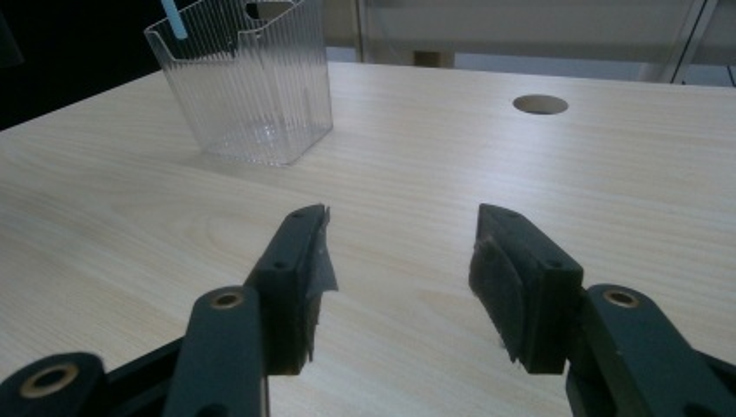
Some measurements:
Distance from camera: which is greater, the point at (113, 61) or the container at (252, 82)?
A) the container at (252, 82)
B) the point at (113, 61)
B)

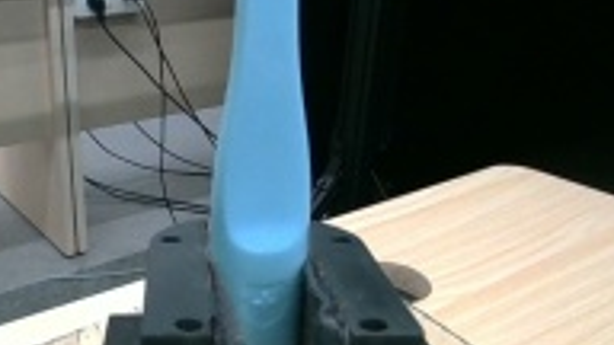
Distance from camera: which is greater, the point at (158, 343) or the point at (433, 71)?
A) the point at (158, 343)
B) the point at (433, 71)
B)

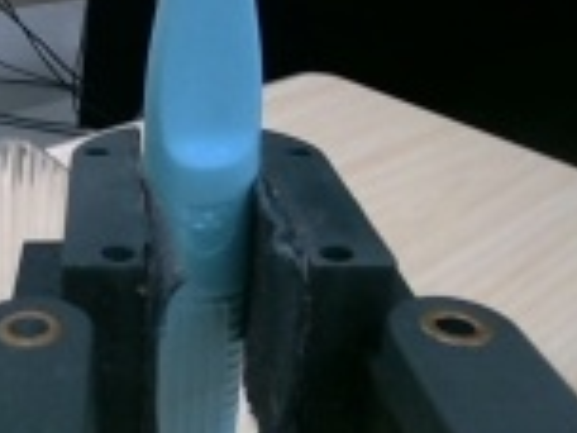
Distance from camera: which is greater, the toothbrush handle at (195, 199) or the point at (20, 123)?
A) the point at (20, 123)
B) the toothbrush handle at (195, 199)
A)

